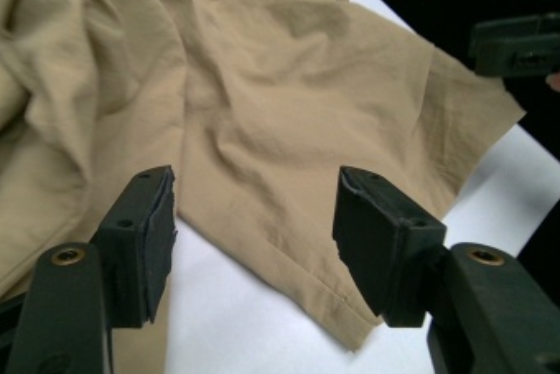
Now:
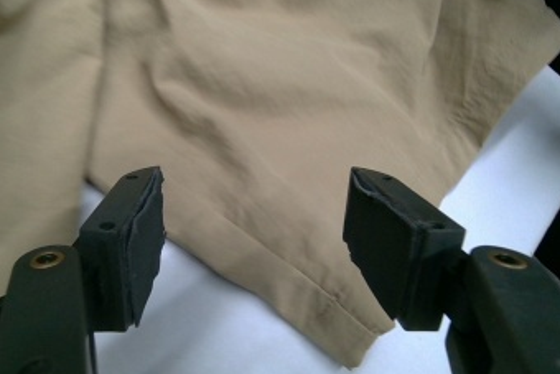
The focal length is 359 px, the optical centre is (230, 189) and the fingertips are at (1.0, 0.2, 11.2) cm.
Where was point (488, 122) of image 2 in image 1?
[461, 177]
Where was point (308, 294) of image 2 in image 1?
[326, 296]
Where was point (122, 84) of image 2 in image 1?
[193, 145]
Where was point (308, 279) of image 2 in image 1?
[325, 286]
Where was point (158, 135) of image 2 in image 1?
[220, 183]
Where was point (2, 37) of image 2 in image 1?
[120, 113]
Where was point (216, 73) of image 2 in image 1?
[261, 139]
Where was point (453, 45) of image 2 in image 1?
[435, 116]
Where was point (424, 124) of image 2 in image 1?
[413, 176]
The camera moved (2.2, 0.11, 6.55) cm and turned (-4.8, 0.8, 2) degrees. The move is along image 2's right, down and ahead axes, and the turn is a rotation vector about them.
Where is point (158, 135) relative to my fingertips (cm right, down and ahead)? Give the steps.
Match in image 1: (220, 183)
Lens distortion: small
Without the rotation = (220, 183) rotated by (4.8, -0.8, -2) degrees = (214, 153)
Shift in x = 214 − 158 = 56 px
Pixels from centre = 214 − 230 = -16 px
Depth = (focal length × move right − pixels from centre × move ahead) ÷ shift = (359 × 2.2 − (-16) × 6.55) ÷ 56 = (789.8 − (-104.8)) ÷ 56 = 894.6 ÷ 56 = 16.0 cm
Right of the camera = (x − centre x) × depth ÷ focal length = (158 − 230) × 16.0 ÷ 359 = -3.2 cm
Down from the camera = (y − centre y) × depth ÷ focal length = (135 − 189) × 16.0 ÷ 359 = -2.4 cm
Offset = (right, down, depth) − fingertips = (-3.2, -2.4, 16.0) − (1.0, 0.2, 11.2) = (-4.2, -2.6, 4.8) cm
Between the fingers? no
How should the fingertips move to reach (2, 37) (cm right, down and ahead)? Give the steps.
Match in image 1: (120, 113)
Lens distortion: small
Without the rotation = (120, 113) rotated by (4.8, -0.8, -2) degrees = (109, 85)
Shift in x = 109 − 2 = 107 px
Pixels from centre = 109 − 230 = -121 px
Depth = (focal length × move right − pixels from centre × move ahead) ÷ shift = (359 × 2.2 − (-121) × 6.55) ÷ 107 = (789.8 − (-792.55)) ÷ 107 = 1582.35 ÷ 107 = 14.8 cm
Right of the camera ≈ -9.5 cm
Down from the camera ≈ -6.4 cm
Offset = (right, down, depth) − fingertips = (-9.5, -6.4, 14.8) − (1.0, 0.2, 11.2) = (-10.5, -6.6, 3.6) cm
Between the fingers? no
